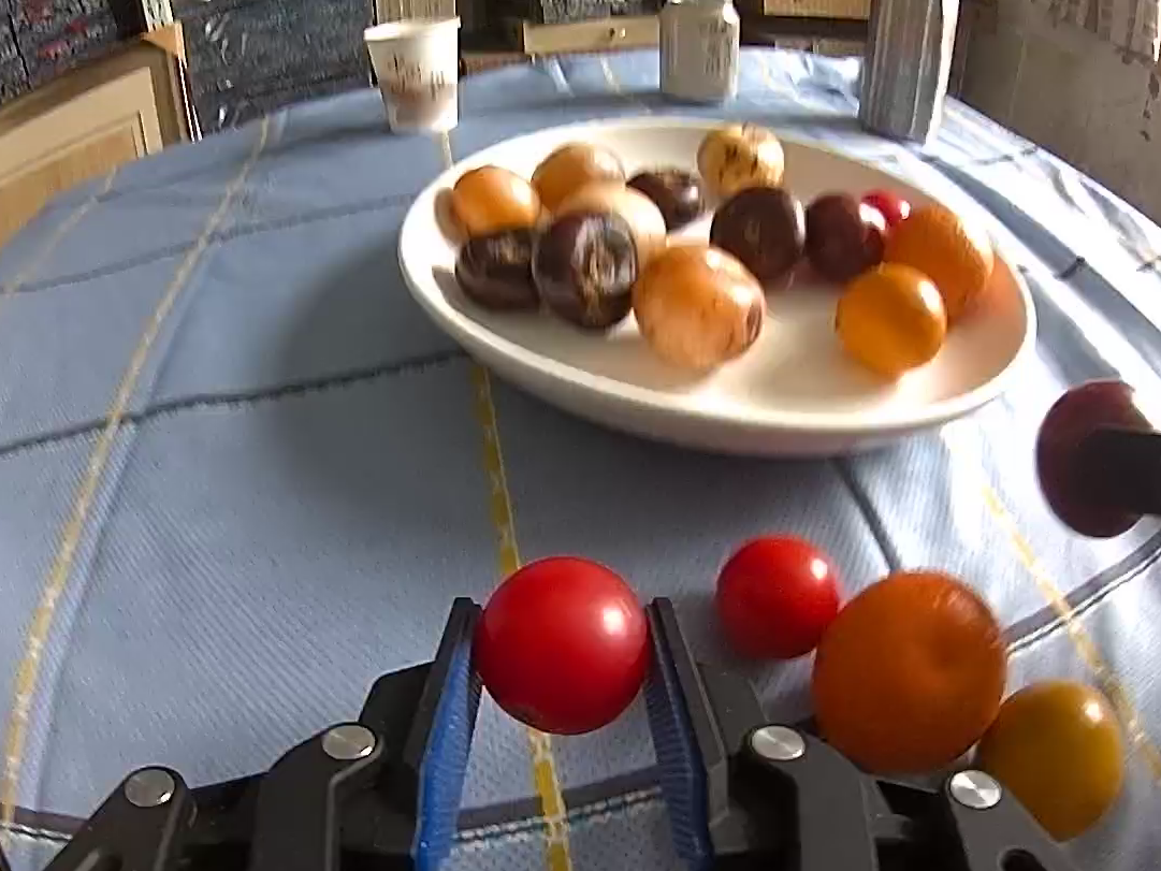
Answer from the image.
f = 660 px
[request] To make the small yellow-orange fruit located at (1051,759) as far from the camera as the white paper cup, which way would the small yellow-orange fruit located at (1051,759) need to move, away from the camera or toward the camera?
[reply] away from the camera
[request] Reading across the image the way English is read, which one comes earlier, the large orange fruit located at (909,671) or the glossy bright red round fruit located at (563,657)?
[reply] the glossy bright red round fruit
[request] If a spotlight crossed the photo starting at the left edge, would it light the tall ribbed grey bottle located at (909,29) after or before lighting the centre?
[reply] after
[request] Suppose the picture is reflected across a vertical line. Would the small yellow-orange fruit located at (1051,759) then sit to the left or right of the smaller red tomato-like fruit located at (775,596)?
[reply] left
[request] Seen from the camera, does reaching the large orange fruit located at (909,671) from its right put the hand between the white paper cup and the large orange fruit located at (909,671)?
[reply] no
[request] Which of the smaller red tomato-like fruit located at (775,596) or the glossy bright red round fruit located at (563,657) would come nearer the other if slid rightward in the camera's view?
[reply] the glossy bright red round fruit
